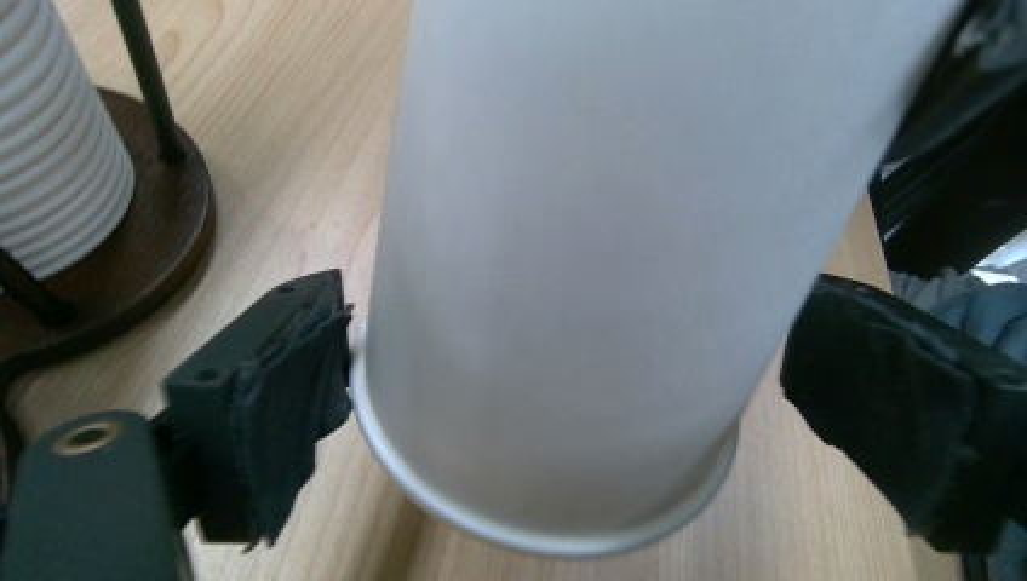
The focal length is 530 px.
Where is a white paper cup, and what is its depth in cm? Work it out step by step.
Position in the image: (66, 163)
Opposite edges: (66, 35), (66, 265)
Span in pixels = 265 - 35 = 230 px
True span ≈ 6.1 cm
Depth = focal length × true span / span in pixels = 530 × 6.1 / 230 = 14.1 cm
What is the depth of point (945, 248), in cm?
38.0
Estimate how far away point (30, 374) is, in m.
0.14
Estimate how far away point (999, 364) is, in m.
0.07
